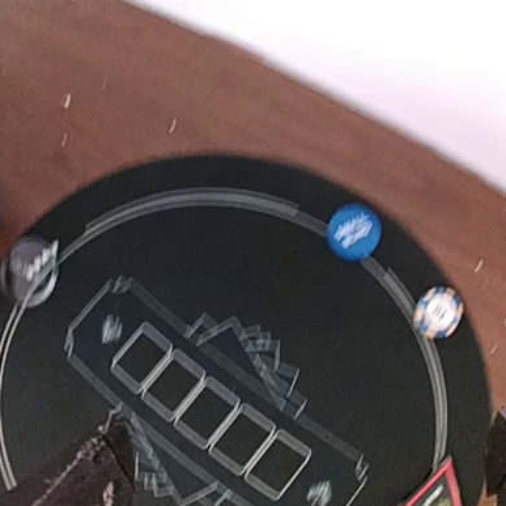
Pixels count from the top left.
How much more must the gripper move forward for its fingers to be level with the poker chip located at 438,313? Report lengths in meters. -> Approx. 0.238 meters.
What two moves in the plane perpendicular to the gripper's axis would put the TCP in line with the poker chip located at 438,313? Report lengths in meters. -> Right: 0.111 meters; down: 0.143 meters.
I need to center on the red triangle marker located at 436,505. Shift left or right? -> Right.
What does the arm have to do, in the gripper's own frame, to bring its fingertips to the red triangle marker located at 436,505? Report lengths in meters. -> Right: 0.103 meters; down: 0.255 meters; forward: 0.113 meters.
